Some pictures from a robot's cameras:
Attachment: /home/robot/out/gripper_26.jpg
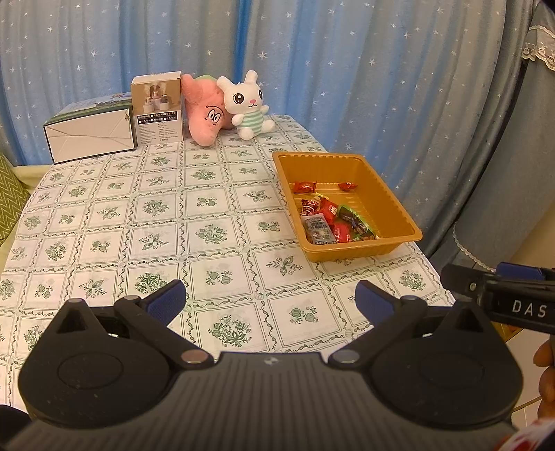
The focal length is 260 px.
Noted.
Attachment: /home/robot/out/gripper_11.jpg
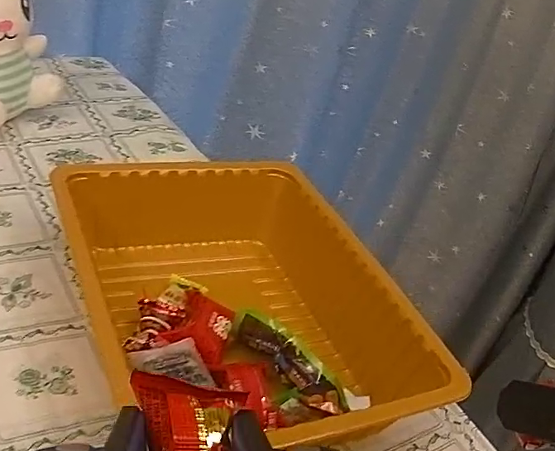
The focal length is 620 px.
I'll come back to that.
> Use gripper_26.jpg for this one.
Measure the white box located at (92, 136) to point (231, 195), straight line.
That's roughly 0.433 m.
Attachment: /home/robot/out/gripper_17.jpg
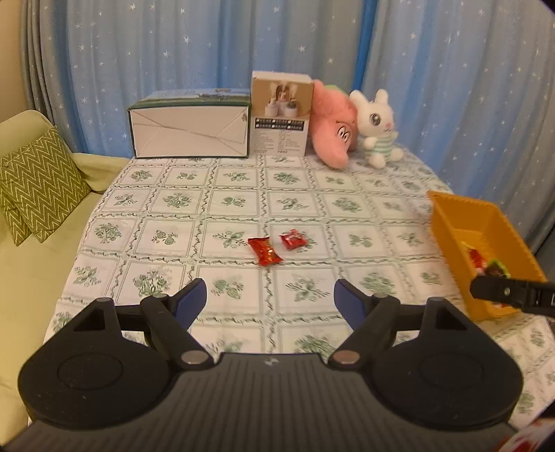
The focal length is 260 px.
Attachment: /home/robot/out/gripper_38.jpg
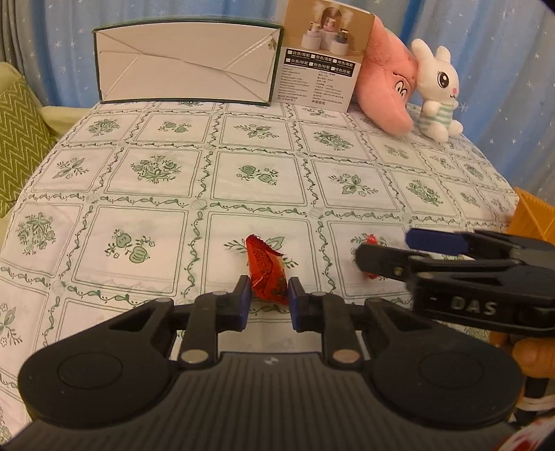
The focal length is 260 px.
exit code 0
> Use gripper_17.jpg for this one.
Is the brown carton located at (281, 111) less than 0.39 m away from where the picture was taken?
No.
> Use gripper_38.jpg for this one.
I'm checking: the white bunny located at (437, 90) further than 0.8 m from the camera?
No.
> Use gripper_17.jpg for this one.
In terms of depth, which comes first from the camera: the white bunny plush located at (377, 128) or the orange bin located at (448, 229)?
The orange bin, I think.
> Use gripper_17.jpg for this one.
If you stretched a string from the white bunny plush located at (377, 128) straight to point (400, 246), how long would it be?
It comes to 0.299 m.
